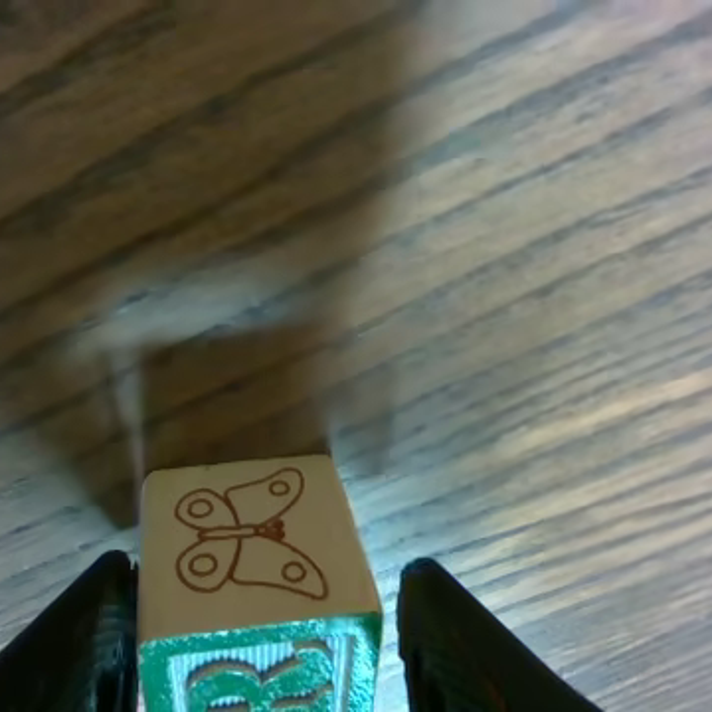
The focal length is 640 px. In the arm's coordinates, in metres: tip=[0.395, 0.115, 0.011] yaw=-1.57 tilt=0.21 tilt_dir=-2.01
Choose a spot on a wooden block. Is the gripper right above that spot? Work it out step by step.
Wooden block: at (258, 600)
Where the gripper would land: (283, 588)
Gap right in the picture: about -0.005 m
Gap up in the picture: about 0.011 m
Picture right, in the arm's axes = (cos(yaw), sin(yaw)) = (cos(-1.57), sin(-1.57)) = (0.001, -1.000)
Picture up, in the arm's axes = (-sin(yaw), cos(yaw)) = (1.000, 0.001)
Move = gap right * picture right + gap up * picture up = -0.005 * (0.001, -1.000) + 0.011 * (1.000, 0.001) = (0.011, 0.005) m
New position = tip + move = (0.395, 0.115) + (0.011, 0.005) = (0.406, 0.120) m
Length of the move = sqrt(0.011^2 + 0.005^2) = 0.012 m
Lined up (within 0.02 m)? 0.012 < 0.02, so yes
